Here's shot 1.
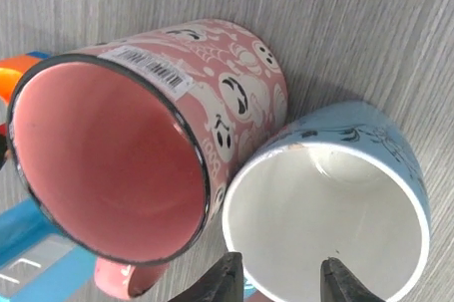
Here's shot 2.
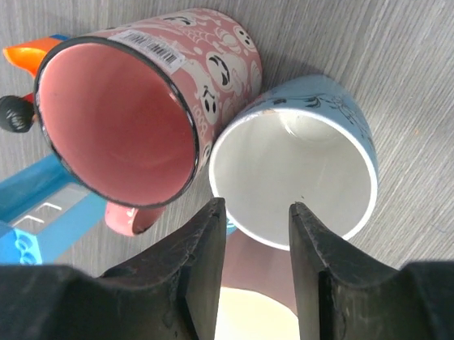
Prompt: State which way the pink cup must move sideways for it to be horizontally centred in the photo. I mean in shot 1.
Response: right

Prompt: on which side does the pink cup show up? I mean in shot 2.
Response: left

